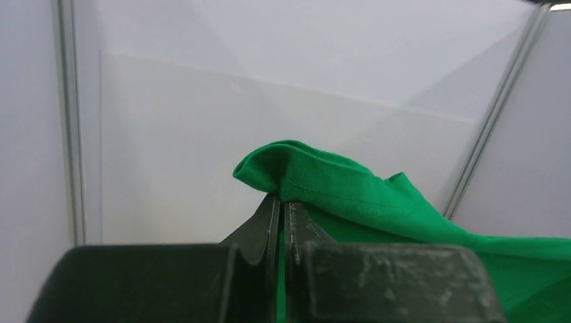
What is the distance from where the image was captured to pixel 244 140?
2.616 feet

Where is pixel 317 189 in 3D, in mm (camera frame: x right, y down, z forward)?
(15, 13, 134)

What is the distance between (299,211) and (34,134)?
2.080ft

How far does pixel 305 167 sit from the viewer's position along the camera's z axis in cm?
13.1

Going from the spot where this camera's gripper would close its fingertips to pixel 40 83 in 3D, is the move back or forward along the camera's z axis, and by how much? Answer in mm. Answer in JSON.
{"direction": "forward", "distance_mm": 391}

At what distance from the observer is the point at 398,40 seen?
79.8cm

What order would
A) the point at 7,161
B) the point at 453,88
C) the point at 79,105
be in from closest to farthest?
1. the point at 7,161
2. the point at 79,105
3. the point at 453,88

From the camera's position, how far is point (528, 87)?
2.926 ft

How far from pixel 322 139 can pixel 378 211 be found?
0.725 metres

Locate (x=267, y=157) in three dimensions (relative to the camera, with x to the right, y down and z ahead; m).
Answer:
(-0.008, -0.002, 0.131)

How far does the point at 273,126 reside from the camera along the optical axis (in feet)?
2.632

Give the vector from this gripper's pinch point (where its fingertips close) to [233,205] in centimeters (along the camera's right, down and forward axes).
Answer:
(-15.2, 11.1, 71.5)

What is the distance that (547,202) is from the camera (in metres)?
0.809

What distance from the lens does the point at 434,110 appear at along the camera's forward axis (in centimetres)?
91.2

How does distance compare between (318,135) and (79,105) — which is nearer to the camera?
(79,105)

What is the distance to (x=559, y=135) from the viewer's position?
2.642 ft

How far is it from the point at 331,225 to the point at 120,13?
2.313ft

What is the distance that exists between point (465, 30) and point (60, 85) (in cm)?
105.2

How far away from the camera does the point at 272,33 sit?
712mm

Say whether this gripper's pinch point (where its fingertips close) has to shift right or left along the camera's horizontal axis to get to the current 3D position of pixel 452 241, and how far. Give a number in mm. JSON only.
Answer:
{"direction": "right", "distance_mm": 80}

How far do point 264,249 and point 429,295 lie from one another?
0.054 meters

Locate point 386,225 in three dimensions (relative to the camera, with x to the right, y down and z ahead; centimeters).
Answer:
(4.7, 3.0, 13.5)

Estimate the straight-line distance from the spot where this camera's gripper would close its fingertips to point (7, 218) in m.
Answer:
0.573

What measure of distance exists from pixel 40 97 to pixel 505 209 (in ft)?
4.101

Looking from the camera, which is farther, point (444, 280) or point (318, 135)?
point (318, 135)

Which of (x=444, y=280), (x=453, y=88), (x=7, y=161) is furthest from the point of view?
(x=453, y=88)

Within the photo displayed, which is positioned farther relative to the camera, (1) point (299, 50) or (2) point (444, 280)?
(1) point (299, 50)
